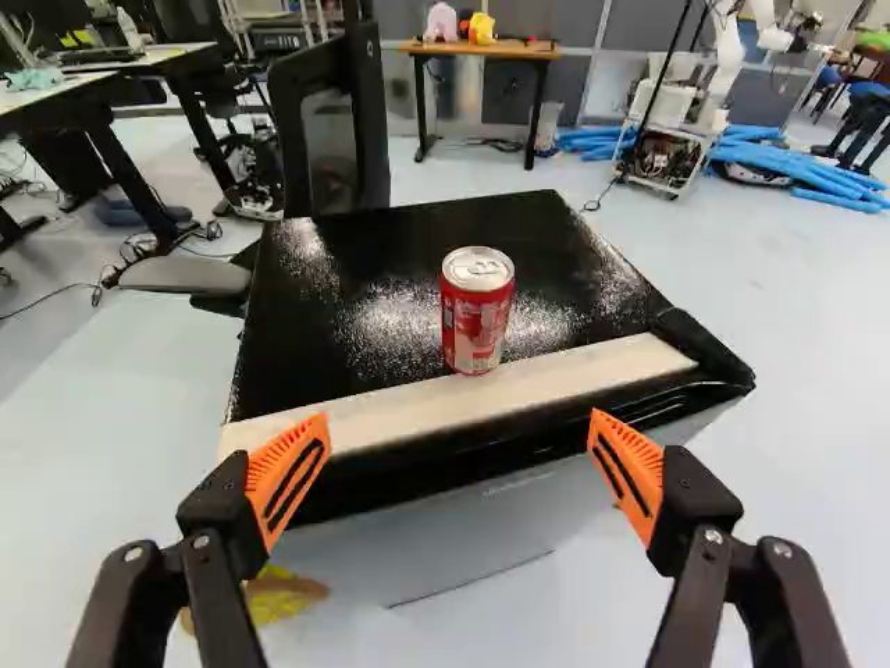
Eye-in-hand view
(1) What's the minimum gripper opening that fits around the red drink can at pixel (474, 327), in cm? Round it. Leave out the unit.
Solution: 5
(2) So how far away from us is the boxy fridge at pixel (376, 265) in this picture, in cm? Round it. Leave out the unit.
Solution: 43
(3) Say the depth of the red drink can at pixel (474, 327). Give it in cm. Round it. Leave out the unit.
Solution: 26
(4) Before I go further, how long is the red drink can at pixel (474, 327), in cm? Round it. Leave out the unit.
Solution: 11
